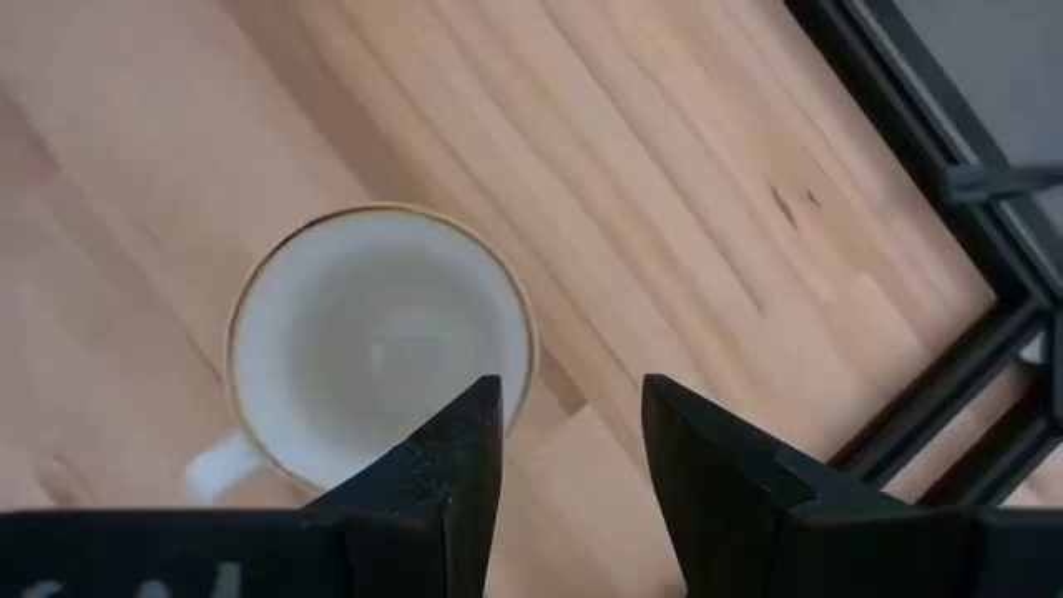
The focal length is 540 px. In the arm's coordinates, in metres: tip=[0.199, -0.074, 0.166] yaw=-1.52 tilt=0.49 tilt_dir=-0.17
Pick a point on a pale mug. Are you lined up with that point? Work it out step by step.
Pale mug: pixel (411, 334)
Going straight down, the gripper lands at: (512, 373)
Offset right in the image ≈ -0.053 m
Offset up in the image ≈ 0.021 m
Image right, in the arm's axes = (cos(yaw), sin(yaw)) = (cos(-1.52), sin(-1.52)) = (0.051, -0.999)
Image up, in the arm's axes = (-sin(yaw), cos(yaw)) = (0.999, 0.051)
Move = offset right * image right + offset up * image up = -0.053 * (0.051, -0.999) + 0.021 * (0.999, 0.051) = (0.018, 0.054) m
Target = tip + move = (0.199, -0.074) + (0.018, 0.054) = (0.217, -0.020) m
Distance to move = sqrt(0.018^2 + 0.054^2) = 0.057 m
Lined up (within 0.02 m)? 0.057 >= 0.02, so no
